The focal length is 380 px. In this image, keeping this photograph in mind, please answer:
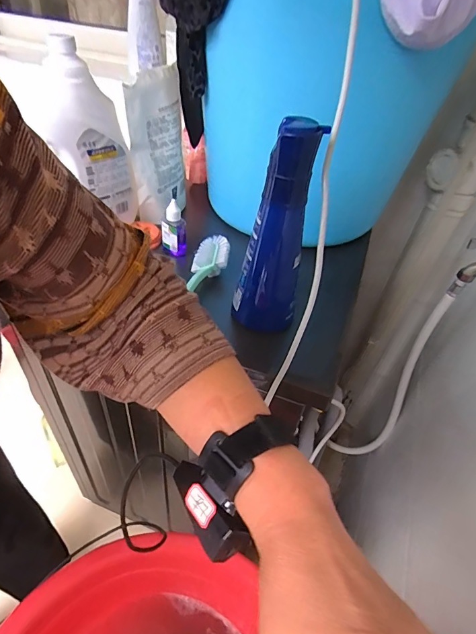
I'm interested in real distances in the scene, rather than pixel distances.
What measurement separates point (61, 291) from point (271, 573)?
0.222 metres

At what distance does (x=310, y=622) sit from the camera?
0.551ft

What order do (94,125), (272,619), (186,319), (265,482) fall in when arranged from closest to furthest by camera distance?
(272,619) → (265,482) → (186,319) → (94,125)

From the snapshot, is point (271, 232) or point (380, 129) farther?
point (380, 129)

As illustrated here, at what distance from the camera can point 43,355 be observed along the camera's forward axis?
31.3 centimetres

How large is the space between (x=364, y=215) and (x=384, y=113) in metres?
0.232

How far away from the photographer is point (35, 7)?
4.346 ft

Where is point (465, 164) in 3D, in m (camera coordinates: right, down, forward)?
(0.378, -0.250, 0.695)

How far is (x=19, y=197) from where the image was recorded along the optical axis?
22.3 cm

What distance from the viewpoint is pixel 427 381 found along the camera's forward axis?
793mm

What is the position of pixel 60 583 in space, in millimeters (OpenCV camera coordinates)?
(-221, 333, 429)

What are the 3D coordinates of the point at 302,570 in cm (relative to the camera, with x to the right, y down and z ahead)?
(3.3, 13.0, 18.4)

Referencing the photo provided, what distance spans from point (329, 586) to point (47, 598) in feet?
1.382

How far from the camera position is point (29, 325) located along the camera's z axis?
0.316 metres

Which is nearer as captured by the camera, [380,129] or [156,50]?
[380,129]

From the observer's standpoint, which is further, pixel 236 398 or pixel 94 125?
pixel 94 125

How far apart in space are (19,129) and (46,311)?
0.121 meters

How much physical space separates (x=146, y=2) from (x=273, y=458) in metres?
0.983

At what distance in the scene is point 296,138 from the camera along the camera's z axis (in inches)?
15.00

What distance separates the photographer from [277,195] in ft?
1.413

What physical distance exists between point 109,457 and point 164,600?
1.444ft

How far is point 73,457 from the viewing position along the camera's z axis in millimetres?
879

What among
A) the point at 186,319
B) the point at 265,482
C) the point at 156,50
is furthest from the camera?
the point at 156,50
